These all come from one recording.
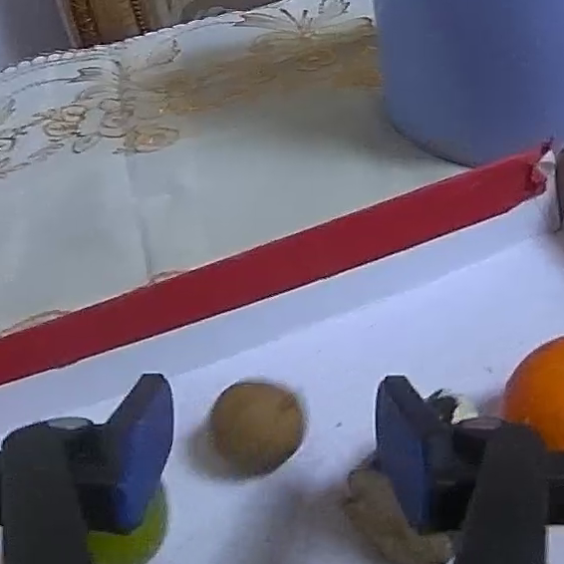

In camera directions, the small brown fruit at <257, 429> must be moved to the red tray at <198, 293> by 2 cm left, 3 cm up and 4 cm forward.
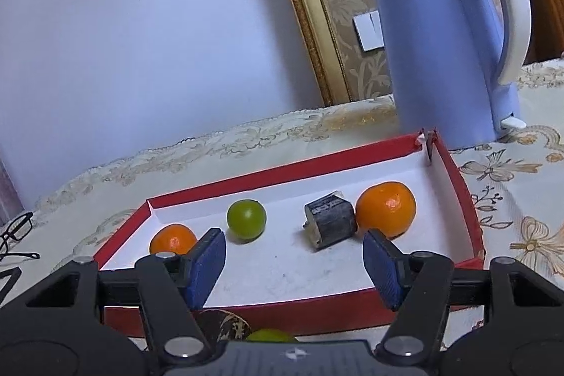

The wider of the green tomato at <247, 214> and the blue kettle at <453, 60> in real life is the blue kettle.
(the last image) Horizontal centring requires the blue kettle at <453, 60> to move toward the left.
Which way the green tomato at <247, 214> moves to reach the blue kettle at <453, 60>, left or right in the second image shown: right.
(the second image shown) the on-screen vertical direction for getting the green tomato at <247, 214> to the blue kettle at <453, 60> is up
